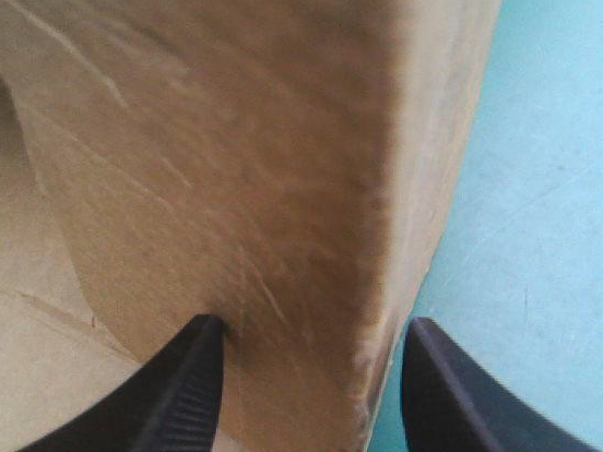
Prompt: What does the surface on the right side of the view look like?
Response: It's a plain blue-teal surface with a few faint scuffs or lines.

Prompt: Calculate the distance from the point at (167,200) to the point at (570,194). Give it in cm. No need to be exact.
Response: 16 centimetres

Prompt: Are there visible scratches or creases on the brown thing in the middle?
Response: Yes, several light ones.

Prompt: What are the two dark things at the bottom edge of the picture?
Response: the gripper's finger tips

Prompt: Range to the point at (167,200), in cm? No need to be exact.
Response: 12 centimetres

